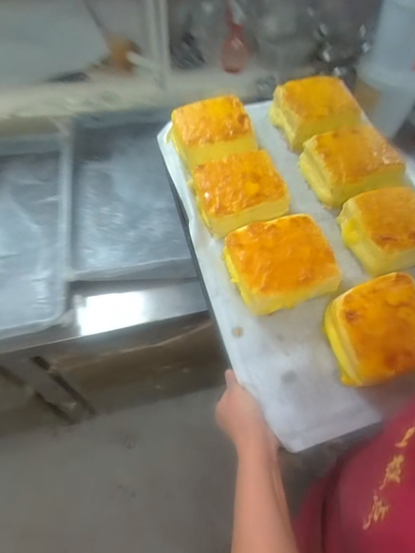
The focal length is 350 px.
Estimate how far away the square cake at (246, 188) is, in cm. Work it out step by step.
Edges: (197, 208), (282, 177)
Real size ≈ 13.8 cm
Size in the image = √((282 − 197)² + (208 − 177)²) = 90 px
Depth = focal length × real size ÷ size in the image = 350 × 13.8 ÷ 90 = 53.7 cm
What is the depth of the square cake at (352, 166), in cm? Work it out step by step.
Edges: (305, 180), (393, 146)
Real size ≈ 14.9 cm
Size in the image = √((393 − 305)² + (180 − 146)²) = 94 px
Depth = focal length × real size ÷ size in the image = 350 × 14.9 ÷ 94 = 55.5 cm
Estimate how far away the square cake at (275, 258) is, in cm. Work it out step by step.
Edges: (231, 280), (329, 243)
Real size ≈ 14.3 cm
Size in the image = √((329 − 231)² + (280 − 243)²) = 105 px
Depth = focal length × real size ÷ size in the image = 350 × 14.3 ÷ 105 = 47.7 cm
